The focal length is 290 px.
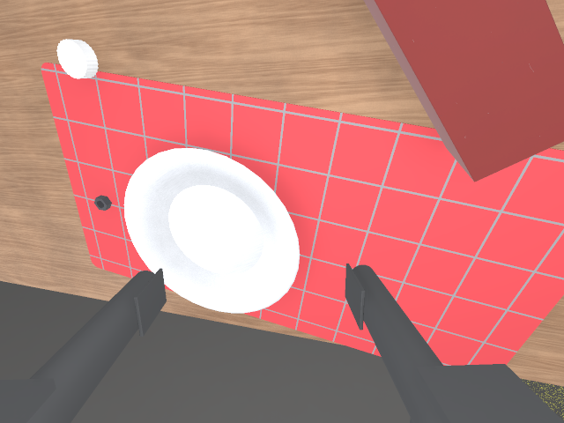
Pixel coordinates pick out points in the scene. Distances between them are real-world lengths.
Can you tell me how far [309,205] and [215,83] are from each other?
5.60 inches

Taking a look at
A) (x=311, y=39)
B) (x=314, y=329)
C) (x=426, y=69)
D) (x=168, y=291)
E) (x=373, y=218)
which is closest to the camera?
(x=426, y=69)

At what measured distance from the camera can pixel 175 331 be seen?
2.785 ft

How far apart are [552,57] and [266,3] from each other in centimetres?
18.4

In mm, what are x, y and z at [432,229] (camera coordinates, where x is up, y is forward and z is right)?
(-16, 264, 137)

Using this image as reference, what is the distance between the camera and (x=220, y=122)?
0.894 ft

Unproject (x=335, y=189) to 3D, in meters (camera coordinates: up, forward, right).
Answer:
(0.020, 0.272, 0.050)

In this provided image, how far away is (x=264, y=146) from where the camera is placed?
272 millimetres

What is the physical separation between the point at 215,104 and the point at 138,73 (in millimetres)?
81

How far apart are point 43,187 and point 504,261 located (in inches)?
21.00

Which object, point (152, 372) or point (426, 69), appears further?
point (152, 372)

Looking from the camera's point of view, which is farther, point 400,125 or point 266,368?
point 266,368

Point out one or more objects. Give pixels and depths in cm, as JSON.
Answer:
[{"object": "nut", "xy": [102, 203], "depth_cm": 36.2}, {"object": "cap", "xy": [77, 58], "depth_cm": 26.9}, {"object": "plate", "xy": [211, 230], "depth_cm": 33.0}, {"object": "block", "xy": [481, 74], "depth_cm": 14.3}]

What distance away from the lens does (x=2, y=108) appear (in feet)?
1.115

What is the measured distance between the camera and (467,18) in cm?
13.5

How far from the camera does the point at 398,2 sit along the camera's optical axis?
0.457ft

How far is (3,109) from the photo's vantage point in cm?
34.0

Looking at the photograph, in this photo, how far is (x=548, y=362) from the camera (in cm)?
29.6
